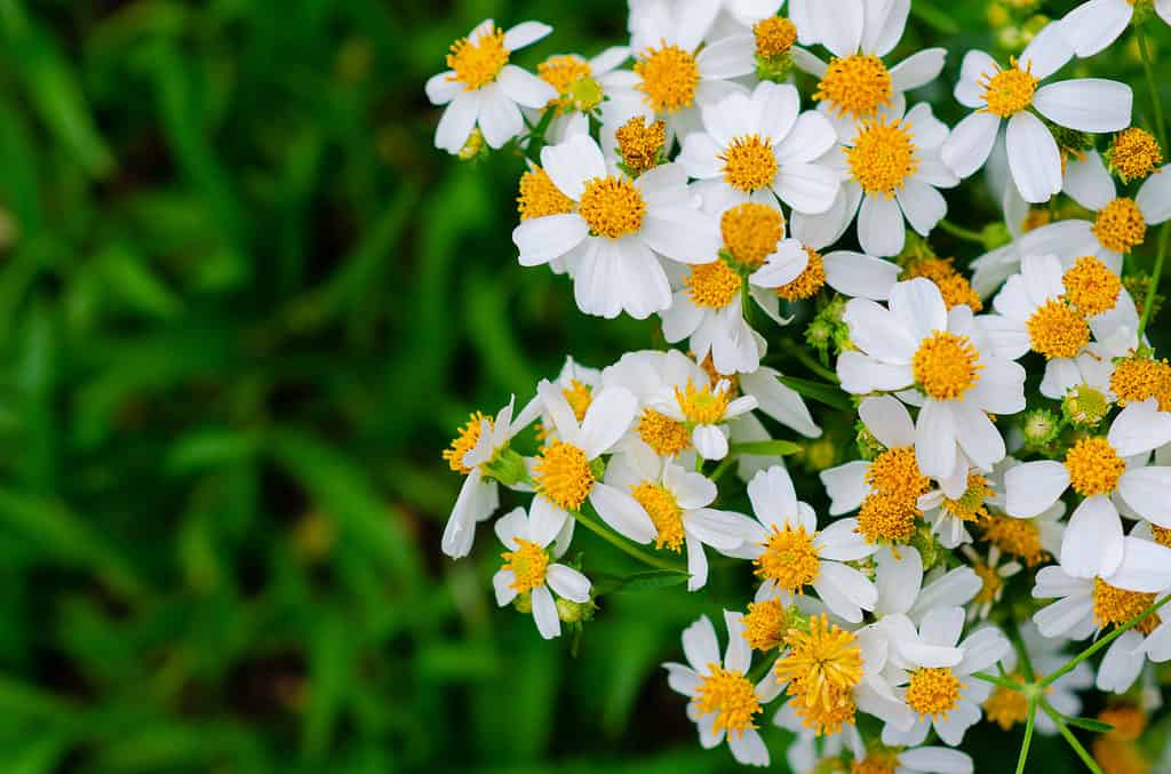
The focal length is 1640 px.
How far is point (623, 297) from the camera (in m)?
0.242
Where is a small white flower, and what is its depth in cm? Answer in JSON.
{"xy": [1021, 121], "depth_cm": 24.9}
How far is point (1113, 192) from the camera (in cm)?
25.4
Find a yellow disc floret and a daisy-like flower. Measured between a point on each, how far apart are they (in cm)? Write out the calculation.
Yellow disc floret: pixel (883, 156), depth ≈ 24.5 cm
Daisy-like flower: pixel (616, 231), depth ≈ 24.1 cm
Offset in the image plane ≈ 4.2 cm
Depth offset = 24.5 - 24.1 = 0.4 cm
Straight-line distance = √(offset in the image plane² + depth offset²) = √(4.2² + 0.4²) = 4.2 cm
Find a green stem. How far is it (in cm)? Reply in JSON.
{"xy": [623, 543], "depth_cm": 24.0}
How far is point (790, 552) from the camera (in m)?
0.239
